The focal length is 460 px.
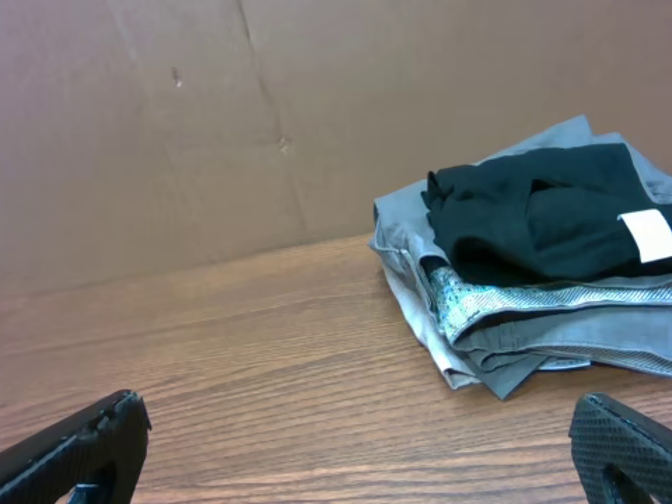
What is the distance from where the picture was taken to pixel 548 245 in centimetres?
30.4

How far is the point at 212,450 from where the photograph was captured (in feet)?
1.132

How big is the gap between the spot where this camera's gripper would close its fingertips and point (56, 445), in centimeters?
5.3

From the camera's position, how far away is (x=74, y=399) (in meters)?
0.442

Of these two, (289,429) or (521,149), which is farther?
(521,149)

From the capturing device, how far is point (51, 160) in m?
0.615

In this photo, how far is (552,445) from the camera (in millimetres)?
279

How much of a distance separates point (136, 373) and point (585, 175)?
0.463 meters

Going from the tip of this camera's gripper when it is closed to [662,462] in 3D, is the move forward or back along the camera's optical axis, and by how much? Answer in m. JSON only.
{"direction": "back", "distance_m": 0.030}

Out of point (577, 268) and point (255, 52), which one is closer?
point (577, 268)

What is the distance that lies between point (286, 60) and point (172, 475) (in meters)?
0.451

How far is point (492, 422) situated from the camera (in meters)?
0.306

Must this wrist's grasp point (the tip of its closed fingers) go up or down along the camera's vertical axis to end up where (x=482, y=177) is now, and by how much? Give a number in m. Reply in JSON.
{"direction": "up", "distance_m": 0.104}

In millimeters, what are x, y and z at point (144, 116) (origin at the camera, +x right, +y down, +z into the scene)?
(-241, -171, 584)

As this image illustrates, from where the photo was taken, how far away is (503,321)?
1.039ft

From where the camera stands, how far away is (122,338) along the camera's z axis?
0.530 meters

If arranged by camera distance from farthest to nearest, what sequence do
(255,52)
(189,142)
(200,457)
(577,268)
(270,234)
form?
(270,234) → (189,142) → (255,52) → (200,457) → (577,268)

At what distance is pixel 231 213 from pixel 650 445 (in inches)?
24.04

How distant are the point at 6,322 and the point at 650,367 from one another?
75.4cm

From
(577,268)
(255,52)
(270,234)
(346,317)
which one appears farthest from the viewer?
(270,234)

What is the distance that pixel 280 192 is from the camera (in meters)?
0.625

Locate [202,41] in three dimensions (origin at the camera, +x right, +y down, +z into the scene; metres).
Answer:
(-0.157, -0.248, 0.539)

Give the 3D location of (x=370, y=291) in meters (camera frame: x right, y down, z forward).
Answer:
(0.038, 0.044, 0.497)

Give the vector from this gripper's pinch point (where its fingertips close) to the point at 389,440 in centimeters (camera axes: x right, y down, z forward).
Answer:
(3.3, 9.6, 21.8)

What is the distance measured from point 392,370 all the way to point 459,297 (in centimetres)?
9.7

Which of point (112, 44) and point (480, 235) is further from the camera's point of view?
point (112, 44)

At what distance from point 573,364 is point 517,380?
1.75 inches
